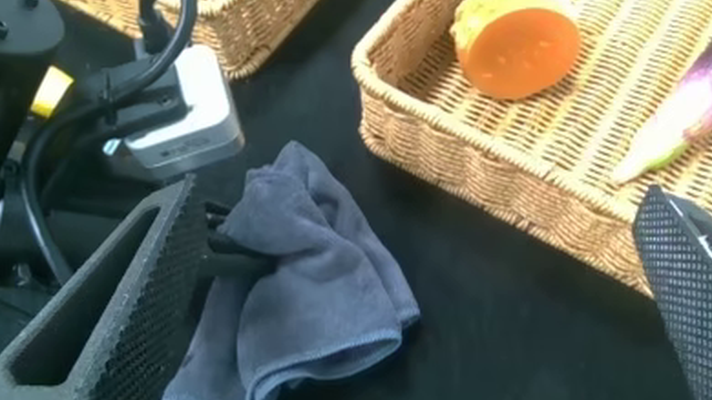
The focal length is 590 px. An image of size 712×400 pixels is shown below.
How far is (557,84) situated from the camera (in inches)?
15.96

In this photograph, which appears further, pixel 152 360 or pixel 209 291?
pixel 209 291

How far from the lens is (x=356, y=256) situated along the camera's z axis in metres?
0.335

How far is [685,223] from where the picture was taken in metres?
0.108

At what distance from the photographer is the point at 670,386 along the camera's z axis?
1.003ft

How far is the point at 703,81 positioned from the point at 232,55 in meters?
0.303

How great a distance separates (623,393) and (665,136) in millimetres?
153

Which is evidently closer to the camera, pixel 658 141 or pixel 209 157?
pixel 209 157

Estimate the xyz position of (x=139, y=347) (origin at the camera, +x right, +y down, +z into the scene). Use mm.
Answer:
(-34, 23, 92)

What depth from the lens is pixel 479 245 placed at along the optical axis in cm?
35.7

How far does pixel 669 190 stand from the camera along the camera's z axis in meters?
0.358

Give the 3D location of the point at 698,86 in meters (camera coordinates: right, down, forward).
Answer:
(0.204, -0.067, 0.349)

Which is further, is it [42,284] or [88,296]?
[42,284]

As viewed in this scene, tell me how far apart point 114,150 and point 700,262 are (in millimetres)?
218

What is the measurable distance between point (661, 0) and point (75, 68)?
1.438 feet

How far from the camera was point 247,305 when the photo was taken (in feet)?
1.073

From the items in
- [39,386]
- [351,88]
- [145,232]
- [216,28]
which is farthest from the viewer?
[351,88]

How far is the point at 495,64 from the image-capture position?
37.0 centimetres

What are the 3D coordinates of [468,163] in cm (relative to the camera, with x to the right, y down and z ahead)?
(6.4, -2.1, 33.9)

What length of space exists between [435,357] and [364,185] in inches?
4.74

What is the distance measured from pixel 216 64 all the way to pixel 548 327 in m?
0.224

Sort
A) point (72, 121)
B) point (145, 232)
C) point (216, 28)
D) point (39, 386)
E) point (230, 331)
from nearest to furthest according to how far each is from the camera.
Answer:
point (39, 386) < point (145, 232) < point (72, 121) < point (230, 331) < point (216, 28)

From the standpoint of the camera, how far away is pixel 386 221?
1.216 feet
